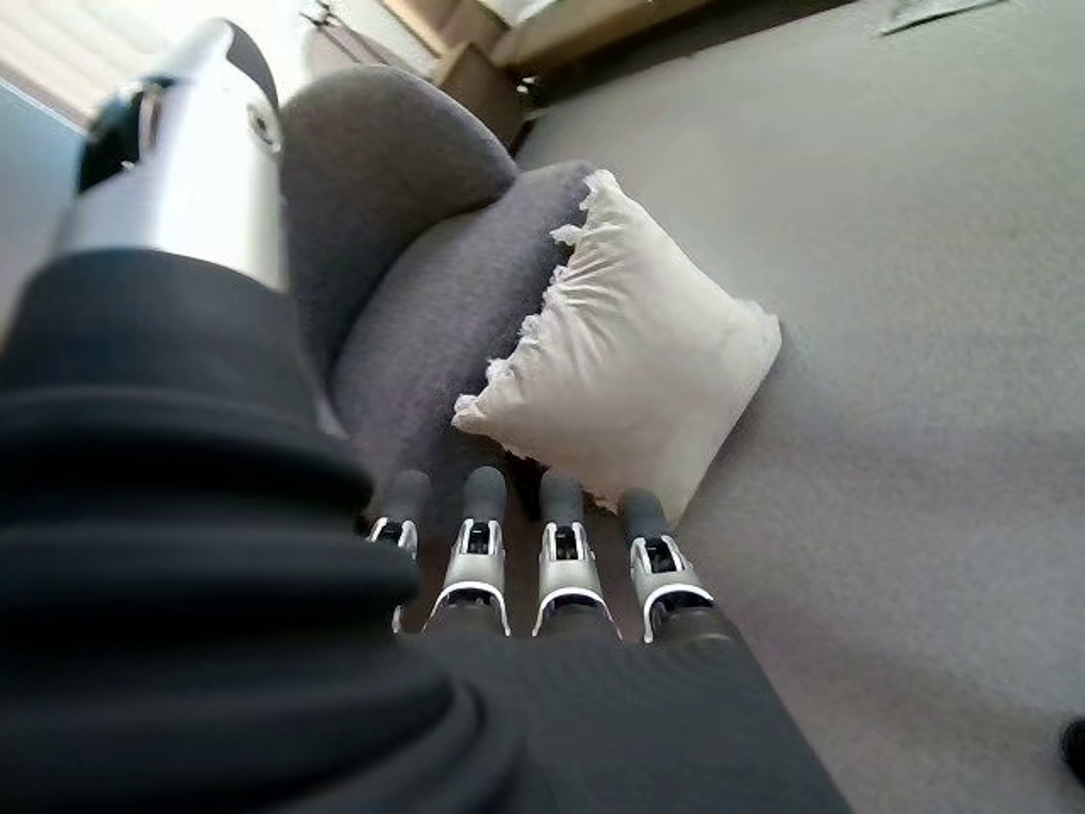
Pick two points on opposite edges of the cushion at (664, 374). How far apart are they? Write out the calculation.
True size ≈ 35.5 cm
Edge pixels: (542, 305), (739, 417)
Size in the image = √((739 − 542)² + (417 − 305)²) = 227 px
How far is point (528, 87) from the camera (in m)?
2.335
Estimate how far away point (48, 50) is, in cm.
164.6
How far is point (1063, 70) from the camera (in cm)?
81.3
